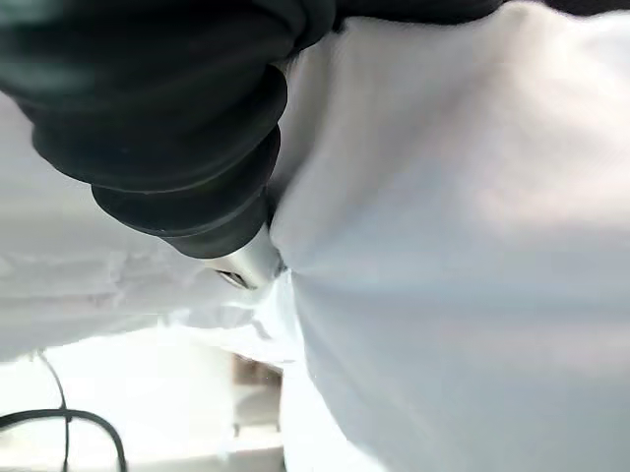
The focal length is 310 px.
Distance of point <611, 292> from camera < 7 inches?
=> Yep.
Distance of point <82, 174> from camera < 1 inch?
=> Nope.
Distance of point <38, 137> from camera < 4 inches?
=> Yep.
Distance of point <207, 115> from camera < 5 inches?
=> Yep.
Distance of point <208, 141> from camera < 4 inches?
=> Yep.
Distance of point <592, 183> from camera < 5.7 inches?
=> Yep.
